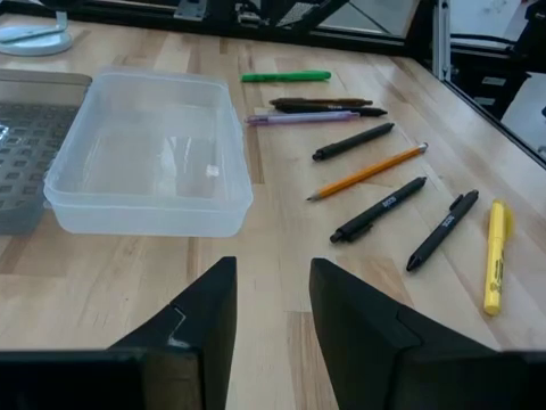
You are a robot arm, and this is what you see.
How far into the scene is the spot at (361, 207), counting from the camera? Report lengths in mm. Number only. 334
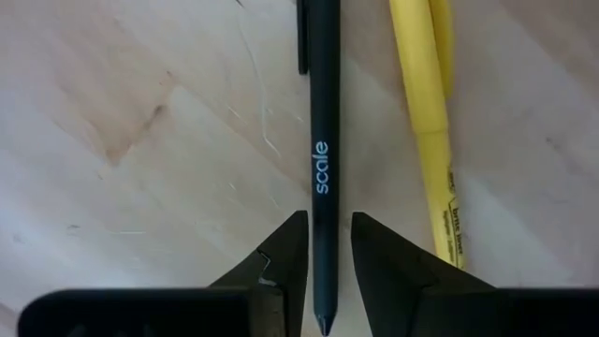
How far into the scene is the spot at (313, 64), counting from the camera? Report lengths in mm. Number only. 100
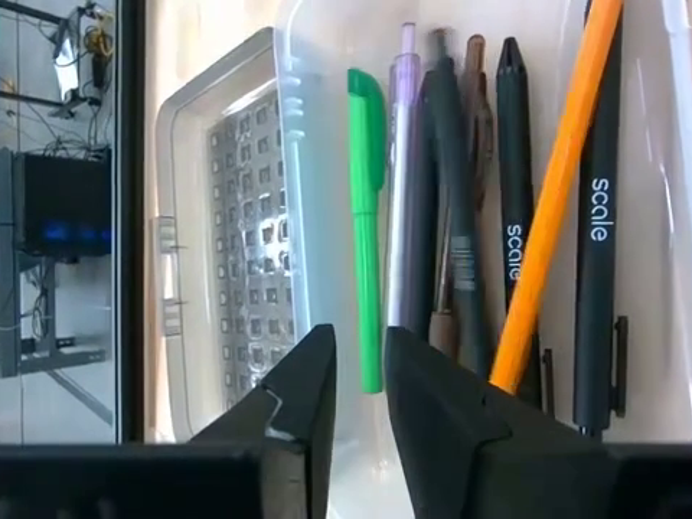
How far into the scene is the spot at (578, 159), counting from the camera? Report lengths in mm. Number only. 140
